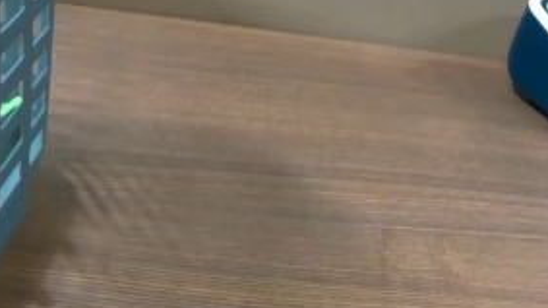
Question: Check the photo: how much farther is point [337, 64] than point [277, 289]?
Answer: Around 23.4 cm

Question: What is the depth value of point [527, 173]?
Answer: Around 46.1 cm

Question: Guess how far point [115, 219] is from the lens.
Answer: Around 36.9 cm

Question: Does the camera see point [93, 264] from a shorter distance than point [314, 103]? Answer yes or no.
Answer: Yes

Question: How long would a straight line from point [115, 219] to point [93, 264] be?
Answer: Around 3.6 cm

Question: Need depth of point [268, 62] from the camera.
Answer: Around 56.0 cm

